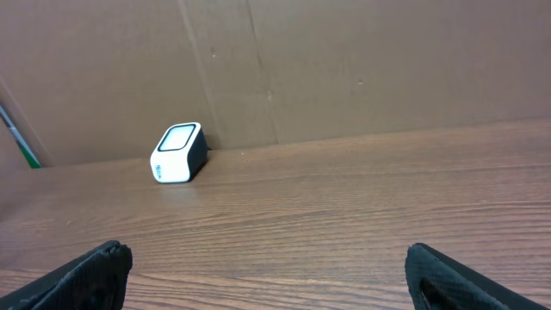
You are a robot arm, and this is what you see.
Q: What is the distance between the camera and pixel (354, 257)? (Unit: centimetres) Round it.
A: About 32 cm.
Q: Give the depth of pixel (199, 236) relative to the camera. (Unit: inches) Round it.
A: About 16 in.
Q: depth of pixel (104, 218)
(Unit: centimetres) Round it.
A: About 51 cm.
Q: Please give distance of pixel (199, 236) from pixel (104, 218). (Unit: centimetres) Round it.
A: About 23 cm.
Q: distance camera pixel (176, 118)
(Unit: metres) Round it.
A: About 0.70 m.
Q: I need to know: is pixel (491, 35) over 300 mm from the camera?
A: Yes.
